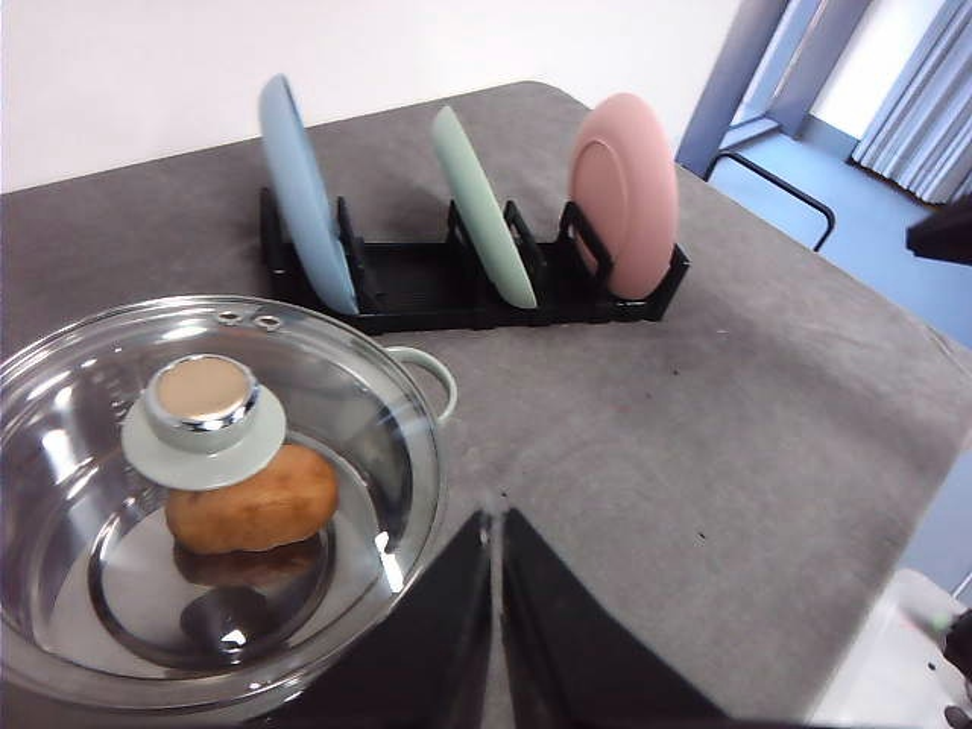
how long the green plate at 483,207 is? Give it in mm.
190 mm
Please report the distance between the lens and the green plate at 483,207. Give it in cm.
58.4 cm
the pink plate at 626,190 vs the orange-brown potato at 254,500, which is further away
the pink plate
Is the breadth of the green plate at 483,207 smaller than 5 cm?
yes
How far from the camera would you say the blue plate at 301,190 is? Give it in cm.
50.5 cm
